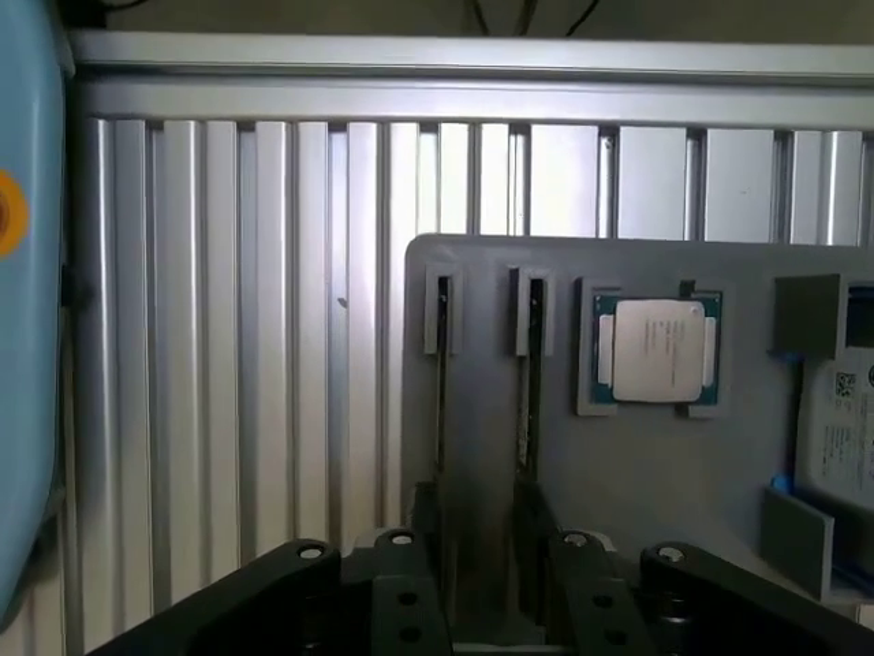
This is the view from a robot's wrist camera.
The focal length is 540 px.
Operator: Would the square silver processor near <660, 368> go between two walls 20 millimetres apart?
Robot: No.
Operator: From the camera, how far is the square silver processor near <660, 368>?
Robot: 221 millimetres.
